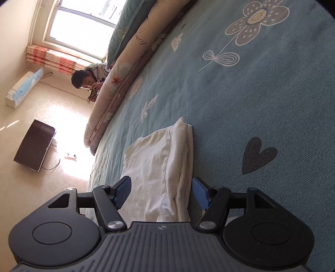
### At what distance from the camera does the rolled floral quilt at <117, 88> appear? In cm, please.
I'd estimate 97.8 cm.

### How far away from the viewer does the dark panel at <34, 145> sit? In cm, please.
The dark panel at <34, 145> sits about 158.6 cm away.

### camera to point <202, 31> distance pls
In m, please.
Estimated at 0.329 m.

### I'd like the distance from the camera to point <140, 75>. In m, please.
0.830 m or so.

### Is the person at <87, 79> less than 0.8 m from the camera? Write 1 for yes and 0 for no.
0

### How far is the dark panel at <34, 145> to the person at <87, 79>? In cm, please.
About 121.4 cm.

